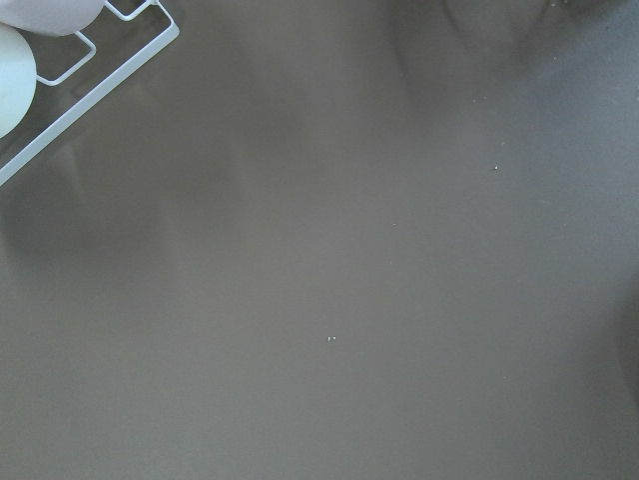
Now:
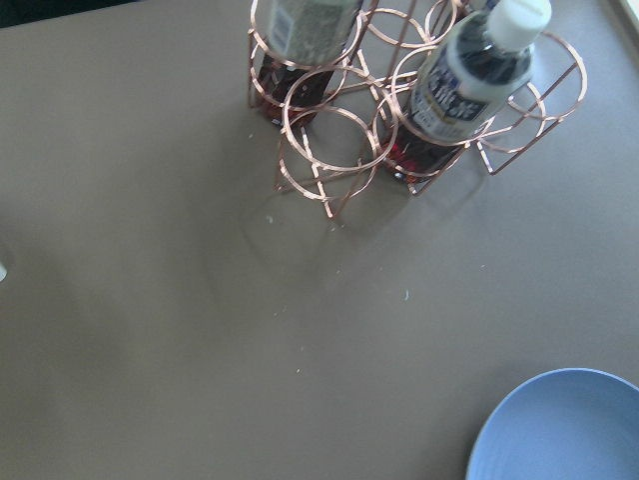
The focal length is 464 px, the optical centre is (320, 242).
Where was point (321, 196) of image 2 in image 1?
out of view
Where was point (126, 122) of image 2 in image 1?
out of view
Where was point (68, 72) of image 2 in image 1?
out of view
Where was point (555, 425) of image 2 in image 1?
out of view
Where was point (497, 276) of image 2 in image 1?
out of view
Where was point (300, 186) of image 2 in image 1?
out of view
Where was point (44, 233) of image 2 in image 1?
out of view
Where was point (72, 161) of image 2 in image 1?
out of view
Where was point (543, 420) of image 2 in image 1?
out of view
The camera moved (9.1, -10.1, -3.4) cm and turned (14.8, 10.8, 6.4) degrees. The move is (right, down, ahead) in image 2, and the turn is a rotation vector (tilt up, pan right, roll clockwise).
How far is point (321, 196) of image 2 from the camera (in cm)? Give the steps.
Same point in image 1: out of view, so can't triangulate
Estimated depth ≈ 45.7 cm
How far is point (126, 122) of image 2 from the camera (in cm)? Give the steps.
Same point in image 1: out of view, so can't triangulate
Estimated depth ≈ 45.1 cm
